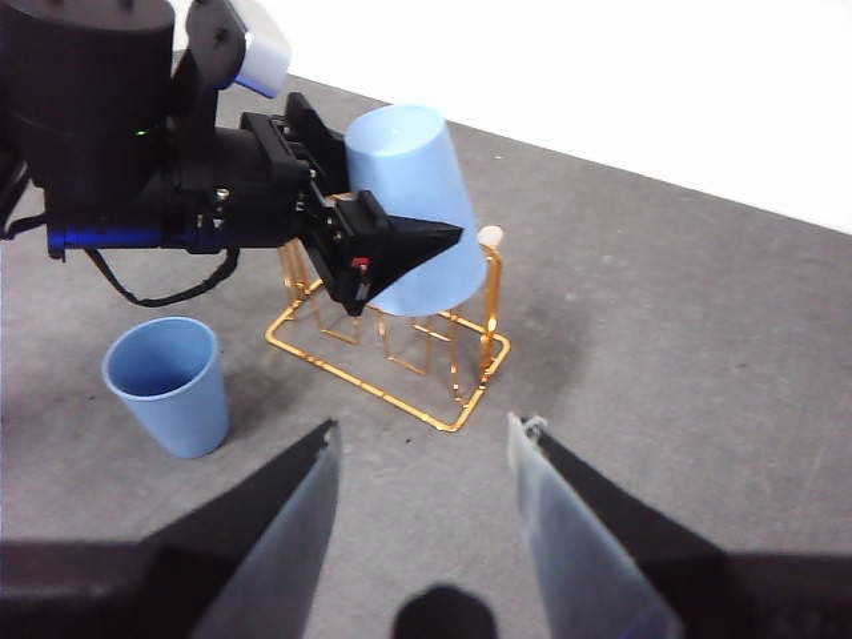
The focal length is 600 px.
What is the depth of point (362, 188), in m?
0.34
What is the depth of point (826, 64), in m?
0.64
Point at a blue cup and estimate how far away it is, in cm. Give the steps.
Position in the image: (161, 366)
Edges: (133, 329), (226, 433)
Size in the image = √((226 - 133)² + (433 - 329)²) = 140 px
Real size ≈ 11.7 cm
Depth = focal length × real size / size in the image = 600 × 11.7 / 140 = 50.1 cm
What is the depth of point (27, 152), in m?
0.25
